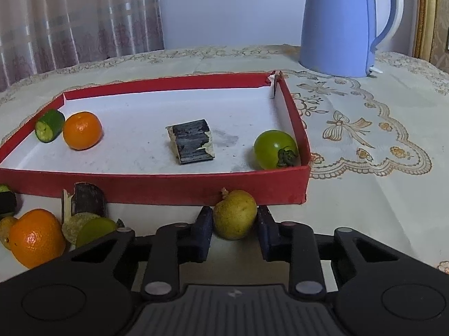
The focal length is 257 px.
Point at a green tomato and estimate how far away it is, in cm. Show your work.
Pixel: (276, 150)
Edges: (253, 152), (297, 145)
Size in the image = sqrt((297 - 253)^2 + (152 - 145)^2) = 45 px
True size ≈ 3.5 cm
Depth = focal length * true size / size in the image = 257 * 3.5 / 45 = 20.0 cm
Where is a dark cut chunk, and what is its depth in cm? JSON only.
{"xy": [87, 201], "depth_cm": 14.7}
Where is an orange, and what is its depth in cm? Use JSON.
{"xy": [83, 131], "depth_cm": 22.8}
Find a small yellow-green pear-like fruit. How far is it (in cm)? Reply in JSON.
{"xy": [235, 215], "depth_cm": 13.7}
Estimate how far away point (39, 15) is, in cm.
69.3
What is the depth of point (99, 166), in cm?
22.2
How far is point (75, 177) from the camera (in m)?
0.162
